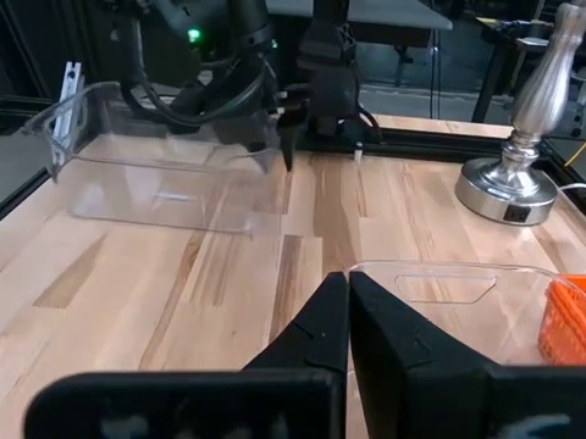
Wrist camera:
I need the actual distance from the surface at (376,57) to the surface at (127,164), not the on-screen one.
(A) 593 cm
(B) 1798 cm
(C) 1033 cm
(D) 341 cm
D
Which is nearest the camera out of the surface at (127,164) and the surface at (349,410)?
(A) the surface at (349,410)
(B) the surface at (127,164)
A
Let me know the depth of the surface at (413,304).
(A) 19 cm
(B) 9 cm
(C) 38 cm
C
What is the distance between the camera and the surface at (123,301)?
(A) 70 cm
(B) 37 cm
B
